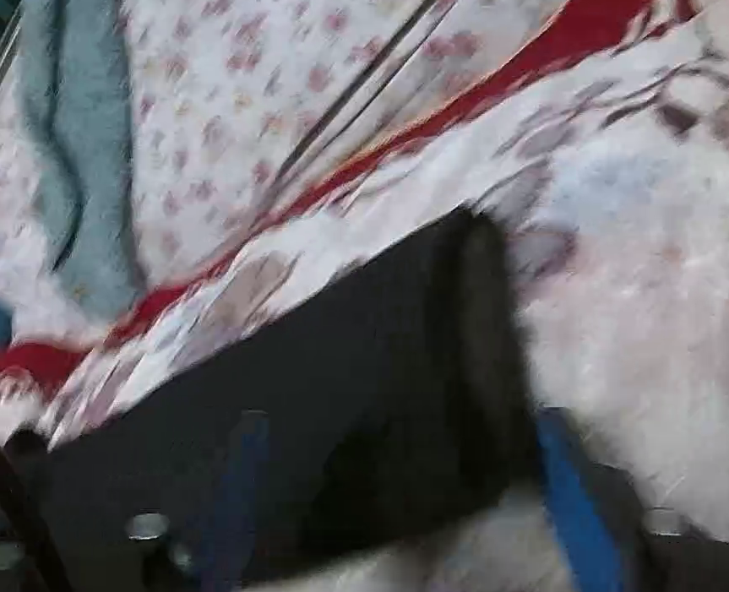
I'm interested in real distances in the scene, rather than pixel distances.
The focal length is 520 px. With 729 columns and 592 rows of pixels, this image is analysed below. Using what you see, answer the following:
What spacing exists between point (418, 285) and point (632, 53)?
0.705ft

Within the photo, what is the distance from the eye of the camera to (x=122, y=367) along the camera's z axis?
1.440ft

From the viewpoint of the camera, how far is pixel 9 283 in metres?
0.942

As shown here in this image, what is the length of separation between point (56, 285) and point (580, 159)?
867mm

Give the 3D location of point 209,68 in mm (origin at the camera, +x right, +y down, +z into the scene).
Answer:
(-187, -267, 554)

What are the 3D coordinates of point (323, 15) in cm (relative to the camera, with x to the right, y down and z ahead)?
(-4.4, -28.2, 47.0)

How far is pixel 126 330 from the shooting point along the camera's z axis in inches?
23.59

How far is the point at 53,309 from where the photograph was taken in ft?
2.762

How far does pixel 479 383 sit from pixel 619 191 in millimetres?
82

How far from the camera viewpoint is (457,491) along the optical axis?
0.371ft

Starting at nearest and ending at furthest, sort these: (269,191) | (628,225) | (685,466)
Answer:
(685,466) → (628,225) → (269,191)

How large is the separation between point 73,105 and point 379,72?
0.500 metres

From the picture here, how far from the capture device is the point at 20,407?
2.292 ft

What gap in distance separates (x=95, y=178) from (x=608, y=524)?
76.3 cm

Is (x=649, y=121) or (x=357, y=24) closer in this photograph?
(x=649, y=121)

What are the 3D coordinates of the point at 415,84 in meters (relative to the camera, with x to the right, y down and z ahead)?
(0.045, -0.194, 0.446)

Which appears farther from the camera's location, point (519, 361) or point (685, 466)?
point (519, 361)

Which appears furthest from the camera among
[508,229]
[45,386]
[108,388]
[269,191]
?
[45,386]

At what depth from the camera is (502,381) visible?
0.125 meters

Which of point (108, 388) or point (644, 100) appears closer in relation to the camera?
point (644, 100)

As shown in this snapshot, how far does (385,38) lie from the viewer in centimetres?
43.7

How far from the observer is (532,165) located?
197 mm

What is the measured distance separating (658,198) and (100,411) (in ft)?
1.326
